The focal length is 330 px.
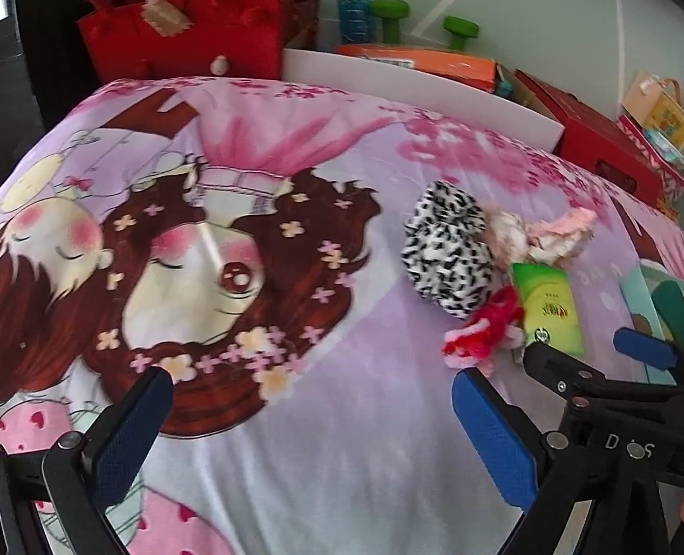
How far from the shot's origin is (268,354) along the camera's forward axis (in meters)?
0.151

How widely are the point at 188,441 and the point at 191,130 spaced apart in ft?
0.799

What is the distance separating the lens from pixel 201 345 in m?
0.147

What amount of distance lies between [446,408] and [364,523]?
6.7 cm

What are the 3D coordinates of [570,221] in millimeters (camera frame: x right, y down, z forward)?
(147, -35, 173)

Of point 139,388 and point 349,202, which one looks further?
point 349,202

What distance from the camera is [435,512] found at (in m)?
0.118

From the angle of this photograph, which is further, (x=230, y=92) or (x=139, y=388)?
(x=230, y=92)

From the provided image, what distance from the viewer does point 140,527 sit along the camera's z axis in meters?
0.091

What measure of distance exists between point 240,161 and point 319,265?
4.46 inches

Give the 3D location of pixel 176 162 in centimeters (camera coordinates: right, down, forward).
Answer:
(-12.3, -8.7, 21.7)

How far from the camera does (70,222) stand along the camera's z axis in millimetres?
159

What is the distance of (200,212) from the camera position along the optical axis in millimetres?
193

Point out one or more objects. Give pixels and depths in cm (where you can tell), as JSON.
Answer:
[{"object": "dark cabinet", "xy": [4, 66]}, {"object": "red felt handbag", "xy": [182, 28], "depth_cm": 28.8}]

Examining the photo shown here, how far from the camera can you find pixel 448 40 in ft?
1.773

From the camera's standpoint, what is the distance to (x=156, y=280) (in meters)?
0.161

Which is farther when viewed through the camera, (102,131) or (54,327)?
(102,131)

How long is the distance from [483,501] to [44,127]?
63.2 cm
